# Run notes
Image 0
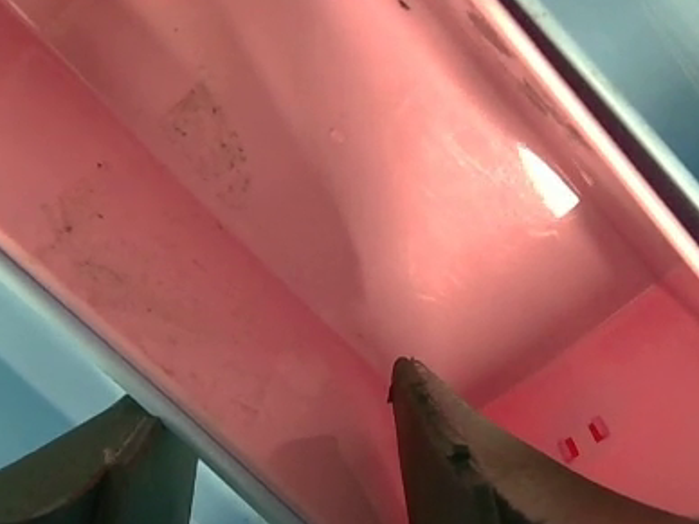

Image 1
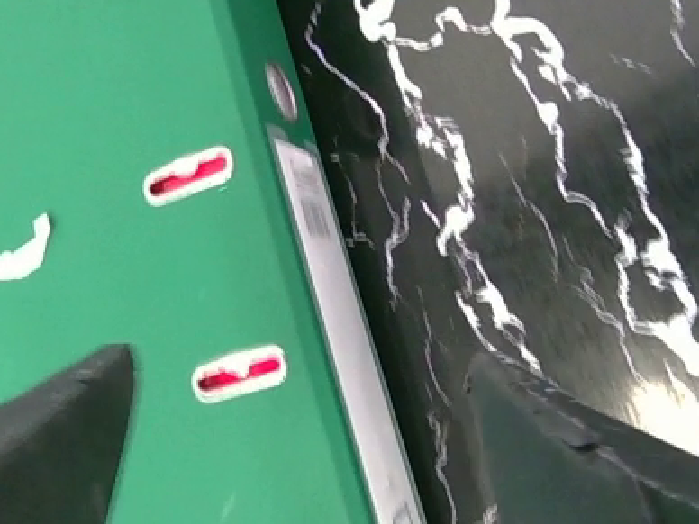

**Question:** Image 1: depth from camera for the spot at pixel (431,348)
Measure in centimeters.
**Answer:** 31.4 centimetres

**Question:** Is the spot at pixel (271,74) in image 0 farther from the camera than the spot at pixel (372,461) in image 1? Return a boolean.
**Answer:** false

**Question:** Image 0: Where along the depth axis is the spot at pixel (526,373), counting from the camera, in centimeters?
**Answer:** 18.2 centimetres

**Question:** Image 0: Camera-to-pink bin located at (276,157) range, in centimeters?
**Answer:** 16.7 centimetres

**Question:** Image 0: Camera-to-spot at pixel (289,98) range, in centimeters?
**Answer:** 16.3 centimetres

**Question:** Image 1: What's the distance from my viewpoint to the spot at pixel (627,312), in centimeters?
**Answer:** 26.9 centimetres

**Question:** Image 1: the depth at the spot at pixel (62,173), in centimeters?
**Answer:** 29.6 centimetres

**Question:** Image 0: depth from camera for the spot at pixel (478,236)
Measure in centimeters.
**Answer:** 17.2 centimetres

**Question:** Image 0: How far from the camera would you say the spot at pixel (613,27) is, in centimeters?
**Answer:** 15.6 centimetres

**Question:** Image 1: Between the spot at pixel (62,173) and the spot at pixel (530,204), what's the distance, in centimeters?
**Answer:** 19.7 centimetres

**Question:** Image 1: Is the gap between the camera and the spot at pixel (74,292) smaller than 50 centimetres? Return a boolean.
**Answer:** true

